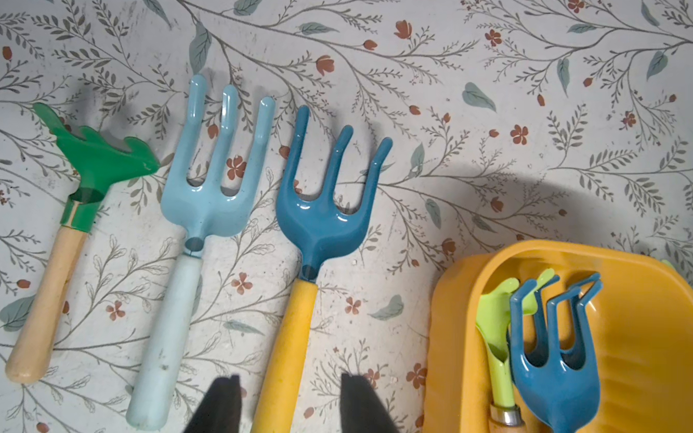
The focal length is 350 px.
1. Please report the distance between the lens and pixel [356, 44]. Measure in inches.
11.1 inches.
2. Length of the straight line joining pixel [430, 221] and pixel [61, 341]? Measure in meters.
0.274 meters.
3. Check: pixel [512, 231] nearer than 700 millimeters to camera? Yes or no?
Yes.
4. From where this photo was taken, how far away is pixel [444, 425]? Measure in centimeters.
23.9 centimeters.
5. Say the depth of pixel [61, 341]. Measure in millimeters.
207 millimeters.
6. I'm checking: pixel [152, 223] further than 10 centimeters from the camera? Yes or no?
Yes.
